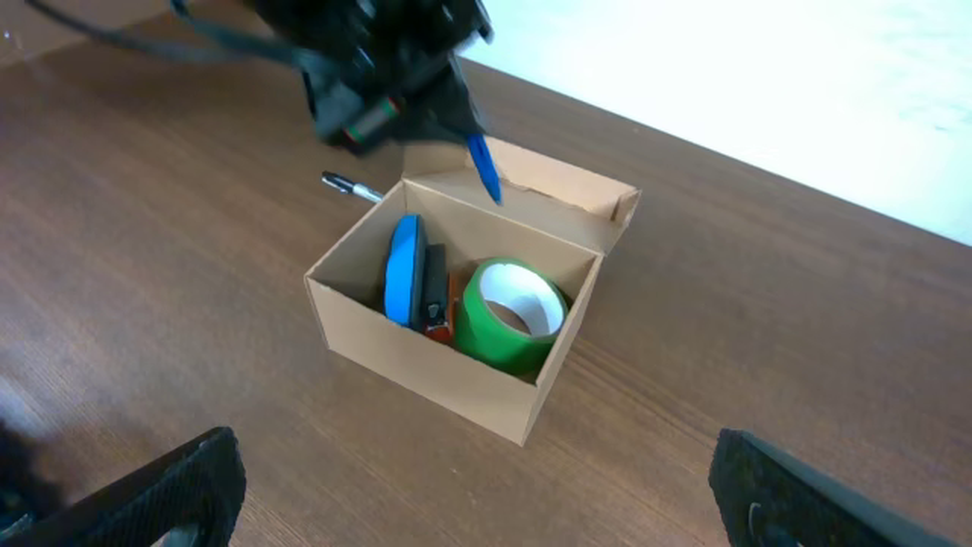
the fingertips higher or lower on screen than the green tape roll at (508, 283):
lower
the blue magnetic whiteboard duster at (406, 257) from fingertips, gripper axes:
65 millimetres to the left, then 89 millimetres down, then 308 millimetres forward
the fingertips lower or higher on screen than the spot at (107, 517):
higher
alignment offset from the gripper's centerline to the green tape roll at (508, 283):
21 millimetres to the right, then 120 millimetres down
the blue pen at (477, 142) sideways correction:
4 millimetres to the left
